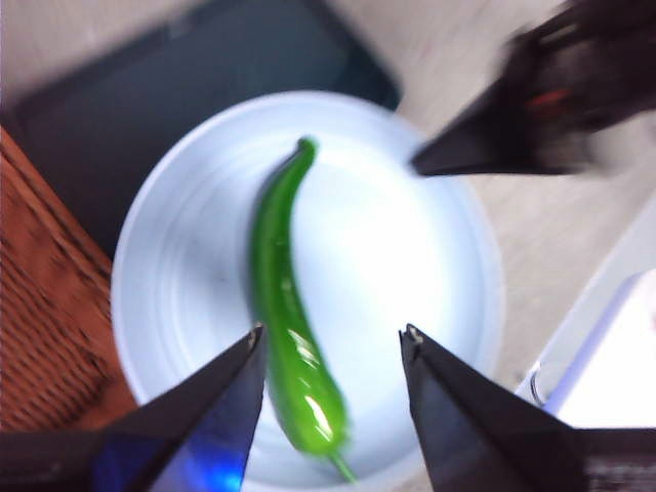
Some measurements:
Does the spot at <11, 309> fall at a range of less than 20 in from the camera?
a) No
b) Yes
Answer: b
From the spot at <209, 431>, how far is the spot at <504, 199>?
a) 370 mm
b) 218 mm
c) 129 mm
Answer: a
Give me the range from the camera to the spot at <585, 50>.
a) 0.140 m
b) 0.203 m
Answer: b
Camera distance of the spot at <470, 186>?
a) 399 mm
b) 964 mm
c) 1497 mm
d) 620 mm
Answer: a
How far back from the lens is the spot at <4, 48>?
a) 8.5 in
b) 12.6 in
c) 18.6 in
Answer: b
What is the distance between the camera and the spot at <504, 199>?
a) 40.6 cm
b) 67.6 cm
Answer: a
